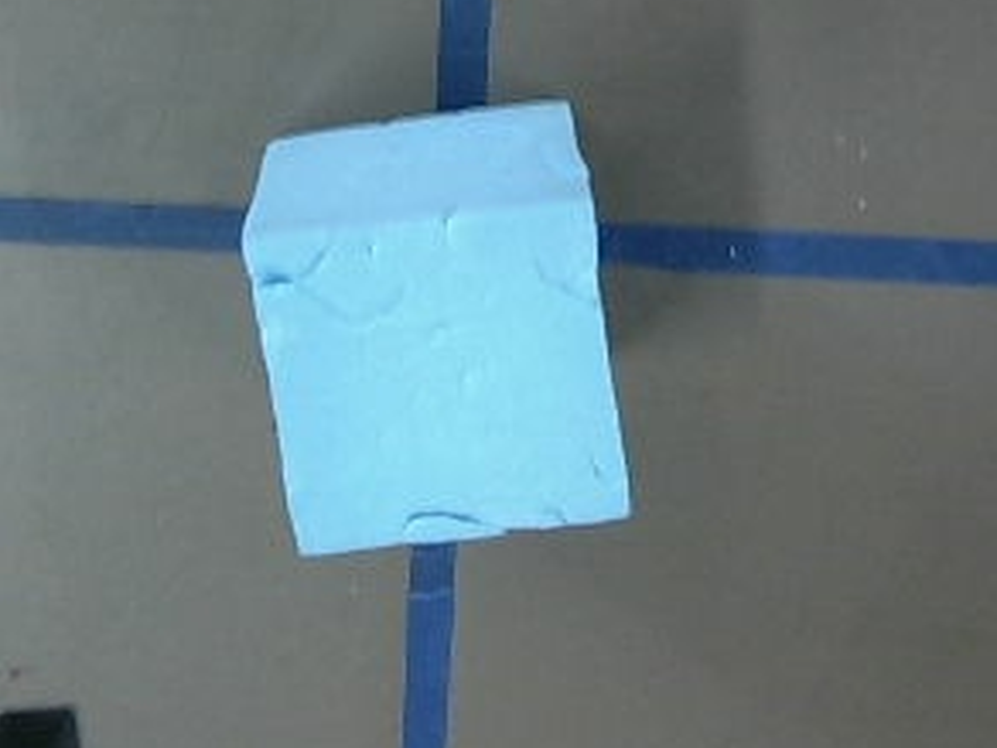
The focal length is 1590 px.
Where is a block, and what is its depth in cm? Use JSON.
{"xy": [418, 251], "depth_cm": 26.6}
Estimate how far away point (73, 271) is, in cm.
33.1
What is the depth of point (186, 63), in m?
0.317
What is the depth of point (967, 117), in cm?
32.0
